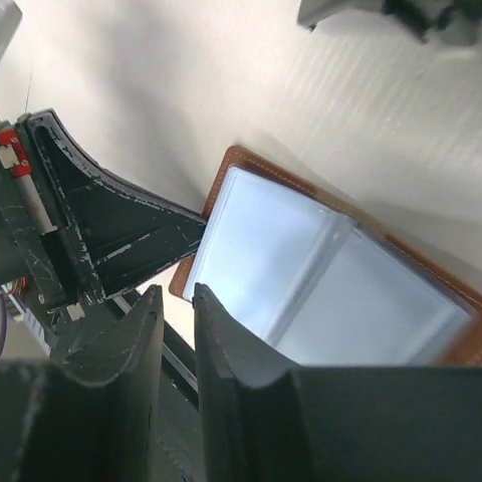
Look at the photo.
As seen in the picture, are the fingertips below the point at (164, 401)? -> No.
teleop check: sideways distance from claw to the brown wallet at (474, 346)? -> From here, 5.0 in to the right.
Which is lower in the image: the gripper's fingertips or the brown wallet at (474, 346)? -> The brown wallet at (474, 346) is lower in the image.
